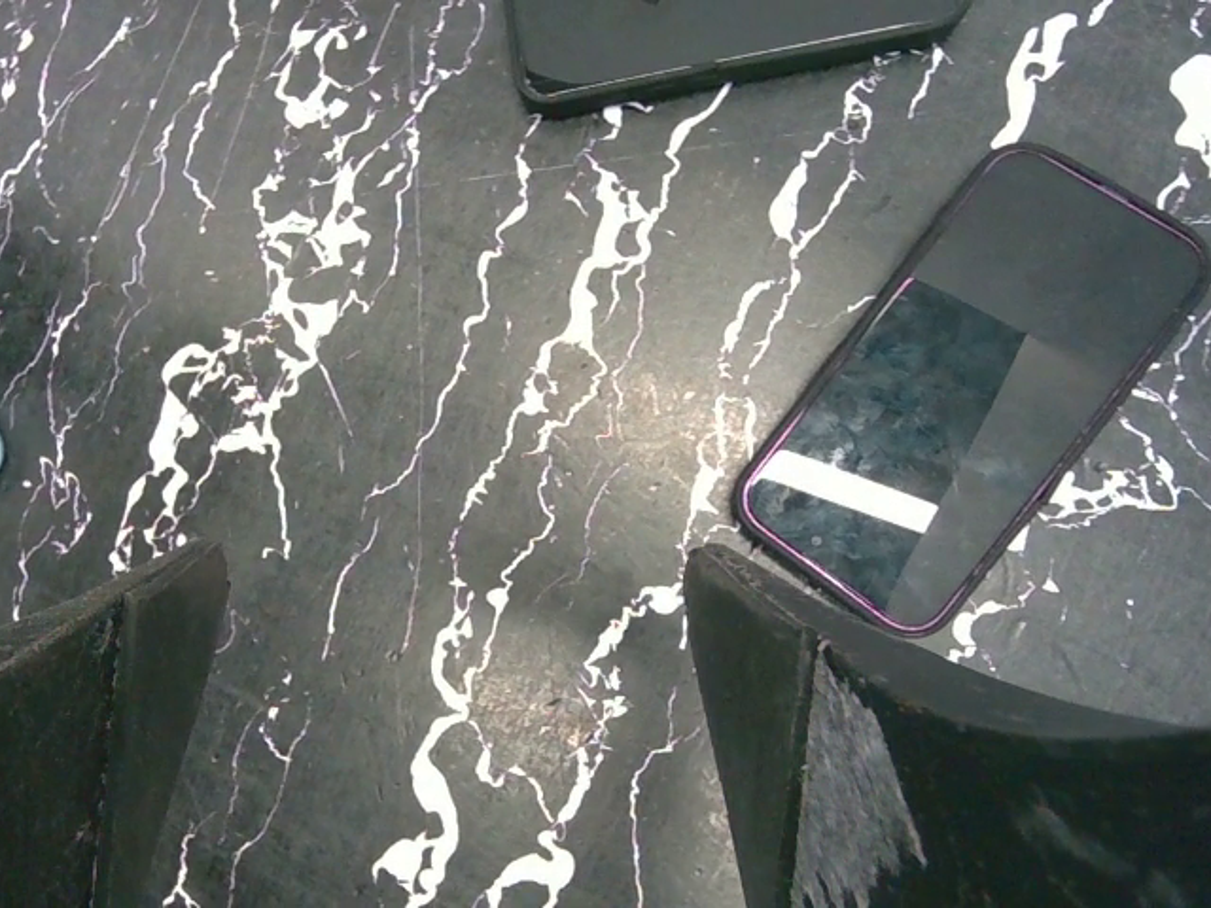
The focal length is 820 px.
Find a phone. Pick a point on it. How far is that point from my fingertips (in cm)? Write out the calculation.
Where the fingertips would meet: at (449, 559), depth ≈ 14.9 cm
Phone: at (984, 367), depth ≈ 25.0 cm
Forward = object depth - fingertip depth = 25.0 - 14.9 = 10.1 cm
Right of the fingertips ≈ 15.9 cm
Down from the fingertips ≈ -4.7 cm
Straight-line distance = sqrt(forward^2 + right^2 + down^2) = sqrt(10.1^2 + 15.9^2 + (-4.7)^2) = 19.4 cm
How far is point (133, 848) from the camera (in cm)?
11.1
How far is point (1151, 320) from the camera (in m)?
0.243
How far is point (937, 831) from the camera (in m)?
0.069
